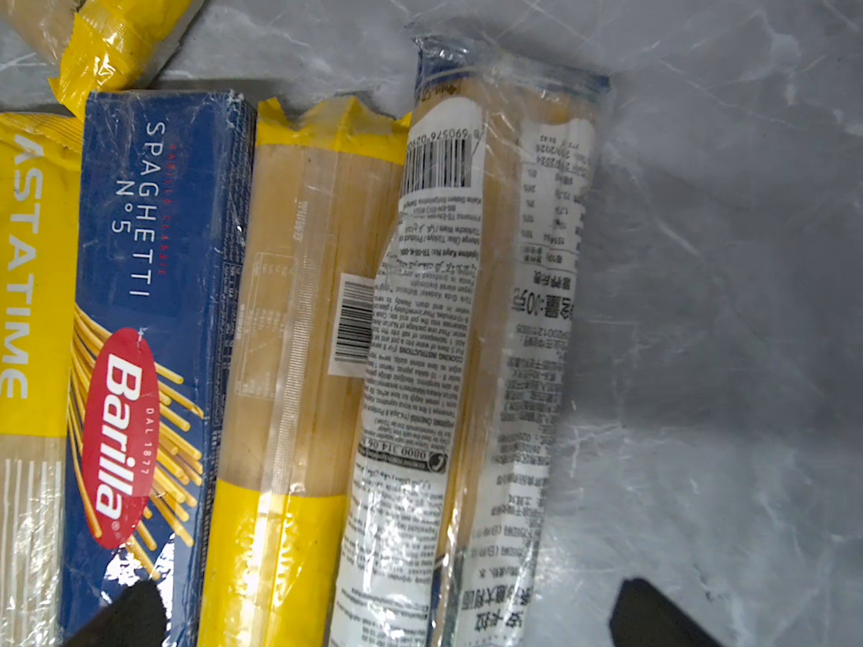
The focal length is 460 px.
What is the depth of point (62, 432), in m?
0.209
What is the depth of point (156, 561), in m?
0.187
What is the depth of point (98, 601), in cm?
18.8
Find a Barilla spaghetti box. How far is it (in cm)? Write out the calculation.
Position in the image: (167, 144)
Opposite edges: (68, 418), (220, 430)
Apparent size = sqrt((220 - 68)**2 + (430 - 418)**2) = 152 px
True size ~ 6.6 cm
Depth = focal length * true size / apparent size = 460 * 6.6 / 152 = 20.0 cm
